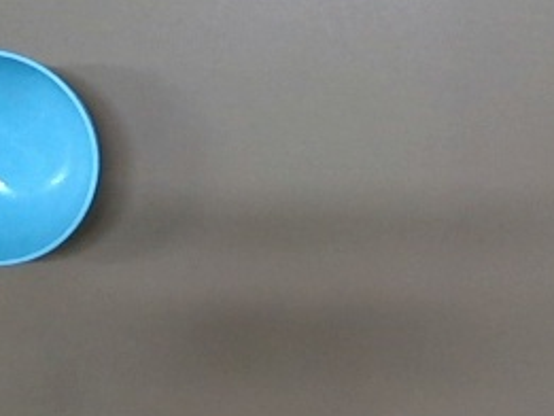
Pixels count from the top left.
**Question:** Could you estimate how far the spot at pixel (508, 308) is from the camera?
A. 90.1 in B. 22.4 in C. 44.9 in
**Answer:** B.

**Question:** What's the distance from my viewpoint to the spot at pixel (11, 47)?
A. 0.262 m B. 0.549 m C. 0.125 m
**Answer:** B.

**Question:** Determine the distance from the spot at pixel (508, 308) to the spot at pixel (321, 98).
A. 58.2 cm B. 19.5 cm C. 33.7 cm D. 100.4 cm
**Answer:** B.

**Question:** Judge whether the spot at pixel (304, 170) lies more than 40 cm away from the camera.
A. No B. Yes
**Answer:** B.

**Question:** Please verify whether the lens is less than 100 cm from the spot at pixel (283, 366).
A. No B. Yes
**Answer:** B.

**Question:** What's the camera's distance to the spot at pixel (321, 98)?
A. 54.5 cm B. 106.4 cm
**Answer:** A.

